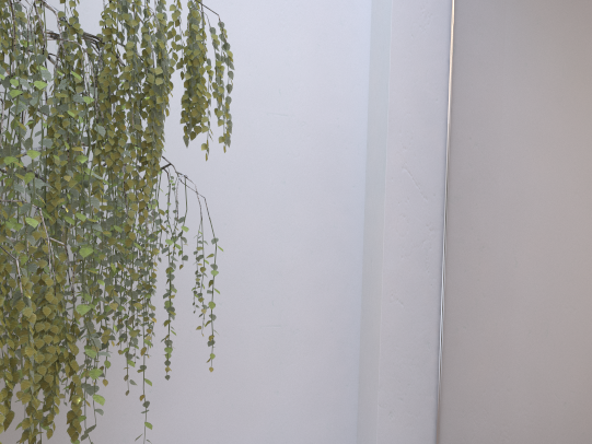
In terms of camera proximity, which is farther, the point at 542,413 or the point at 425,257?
the point at 425,257

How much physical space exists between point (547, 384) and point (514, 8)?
61.7 inches

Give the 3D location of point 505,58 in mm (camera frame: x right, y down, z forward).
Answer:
(810, -696, 3927)

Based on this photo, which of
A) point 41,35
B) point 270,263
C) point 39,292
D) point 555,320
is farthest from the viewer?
point 270,263

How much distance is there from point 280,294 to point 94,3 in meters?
1.25

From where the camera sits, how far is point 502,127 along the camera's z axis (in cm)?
390

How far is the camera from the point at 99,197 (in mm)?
2804

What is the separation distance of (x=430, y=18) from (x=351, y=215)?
0.94 meters

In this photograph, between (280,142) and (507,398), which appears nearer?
(507,398)

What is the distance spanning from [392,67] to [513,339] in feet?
4.33

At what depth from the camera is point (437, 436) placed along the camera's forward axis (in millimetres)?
4164

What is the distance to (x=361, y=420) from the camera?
13.8ft

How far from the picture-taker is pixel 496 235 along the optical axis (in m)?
3.87

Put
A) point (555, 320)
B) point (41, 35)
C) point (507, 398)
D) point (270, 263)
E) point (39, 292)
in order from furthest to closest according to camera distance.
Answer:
point (270, 263)
point (507, 398)
point (555, 320)
point (41, 35)
point (39, 292)

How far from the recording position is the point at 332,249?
4258 mm

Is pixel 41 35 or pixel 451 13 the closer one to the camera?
pixel 41 35

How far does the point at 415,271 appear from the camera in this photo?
4190mm

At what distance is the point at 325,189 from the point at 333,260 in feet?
1.01

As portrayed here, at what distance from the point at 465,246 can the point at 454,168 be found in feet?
1.21

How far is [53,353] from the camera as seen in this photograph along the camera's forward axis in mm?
2307

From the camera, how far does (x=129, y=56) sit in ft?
9.19

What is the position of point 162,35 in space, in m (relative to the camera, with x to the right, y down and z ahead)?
(-0.32, -0.47, 2.78)

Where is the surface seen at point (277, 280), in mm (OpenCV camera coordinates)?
(-78, 244, 4156)
